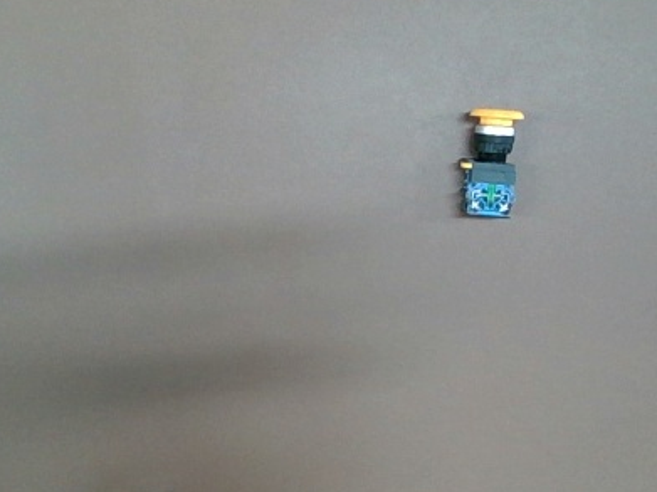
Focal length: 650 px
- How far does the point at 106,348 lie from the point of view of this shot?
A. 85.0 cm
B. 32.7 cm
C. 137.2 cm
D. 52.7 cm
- D.
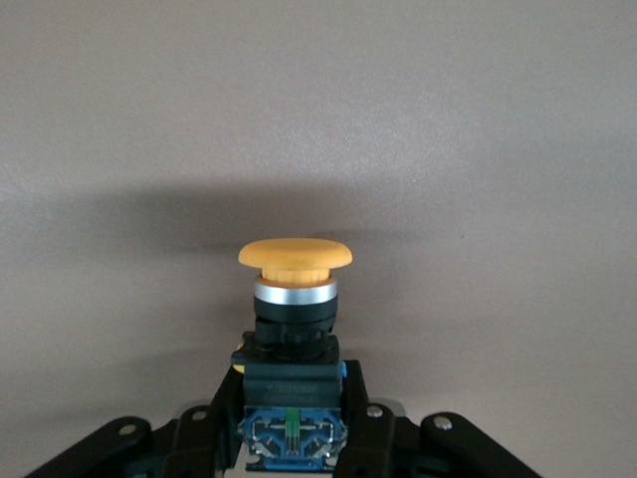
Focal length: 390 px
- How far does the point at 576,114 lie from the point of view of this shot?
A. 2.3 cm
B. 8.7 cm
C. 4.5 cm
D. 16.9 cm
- D.
